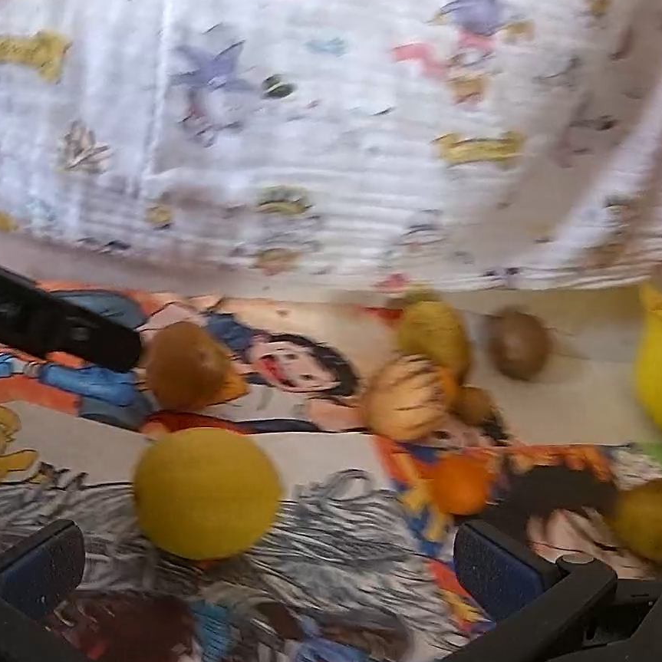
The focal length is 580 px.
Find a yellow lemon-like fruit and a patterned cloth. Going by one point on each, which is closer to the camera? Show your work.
Yellow lemon-like fruit: pixel (209, 489), depth: about 21.3 cm
Patterned cloth: pixel (294, 74), depth: about 30.2 cm
Compare the depths: 21.3 < 30.2
Answer: yellow lemon-like fruit
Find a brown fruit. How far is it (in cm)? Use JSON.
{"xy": [520, 340], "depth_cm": 44.3}
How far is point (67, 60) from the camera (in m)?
0.28
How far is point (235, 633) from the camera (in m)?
0.20
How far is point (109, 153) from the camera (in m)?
0.31
